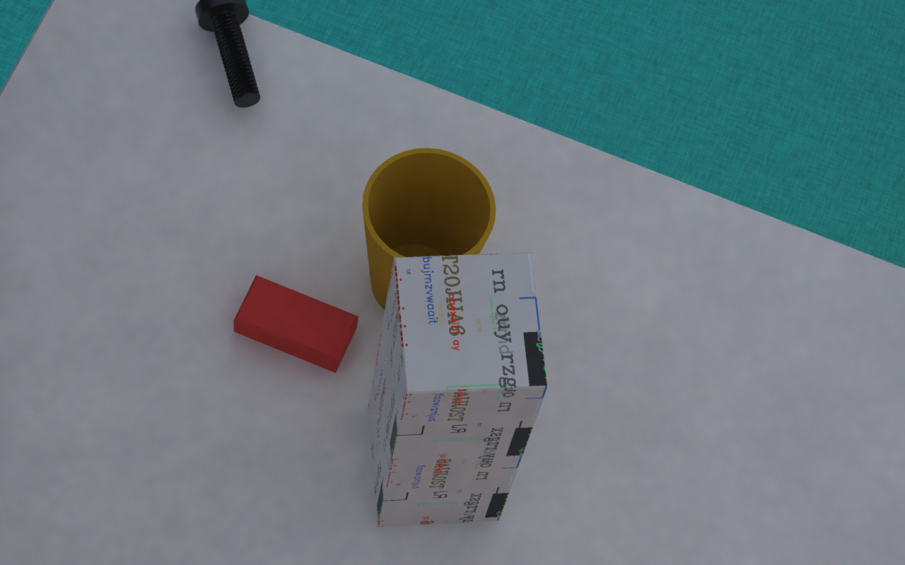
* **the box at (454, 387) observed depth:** 1.0 meters
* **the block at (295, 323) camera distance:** 1.2 meters
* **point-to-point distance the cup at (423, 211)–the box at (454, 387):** 0.2 meters
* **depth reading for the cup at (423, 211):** 1.2 meters
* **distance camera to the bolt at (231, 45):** 1.3 meters
